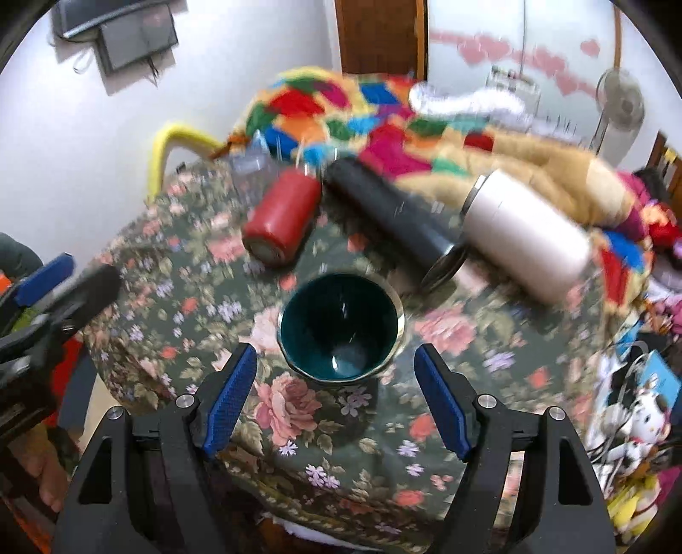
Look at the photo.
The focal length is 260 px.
the spot at pixel <546, 290> depth value (inches) = 8
distance from camera to the spot at pixel <234, 315> (inches) = 11
camera-to-spot at pixel <332, 235> distance (inches) = 12
the spot at pixel <342, 56> depth value (inches) = 80
closer to camera (the spot at pixel <274, 222> vs the spot at pixel <446, 89>) = spot at pixel <274, 222>
distance camera to the spot at pixel <301, 174> (inches) = 12
3D distance between the spot at pixel <234, 315> and the spot at pixel <342, 56> (inches) = 118
